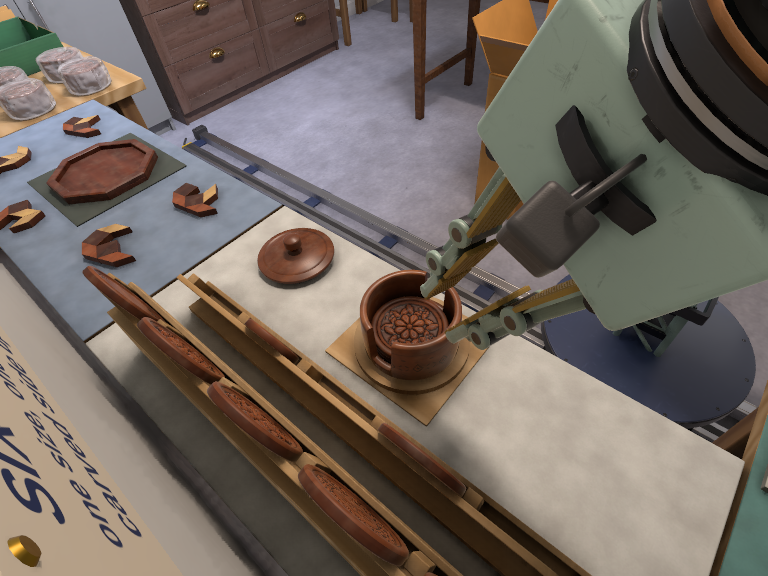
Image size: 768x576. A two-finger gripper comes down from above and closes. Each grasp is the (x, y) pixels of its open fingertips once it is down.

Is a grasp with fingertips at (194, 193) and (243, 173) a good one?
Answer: No

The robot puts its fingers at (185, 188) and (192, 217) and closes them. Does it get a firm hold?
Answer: No

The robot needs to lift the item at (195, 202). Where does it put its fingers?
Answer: [[171, 211], [223, 191]]

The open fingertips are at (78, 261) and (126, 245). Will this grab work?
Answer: Yes

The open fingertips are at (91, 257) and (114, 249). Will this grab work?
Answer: No

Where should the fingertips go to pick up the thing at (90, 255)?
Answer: [[77, 260], [127, 243]]

